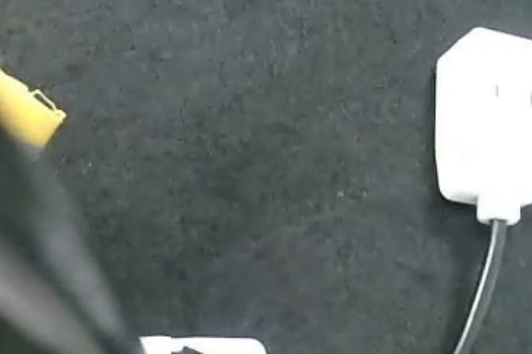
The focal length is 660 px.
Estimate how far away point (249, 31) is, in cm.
20.3
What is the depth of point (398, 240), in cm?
20.0
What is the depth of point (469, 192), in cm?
19.8
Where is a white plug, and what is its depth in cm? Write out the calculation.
Pixel: (494, 82)
Opposite edges: (496, 31), (496, 218)
Size in the image = 218 - 31 = 187 px
Physical size ~ 5.4 cm
Distance = focal length * physical size / size in the image = 660 * 5.4 / 187 = 19.1 cm
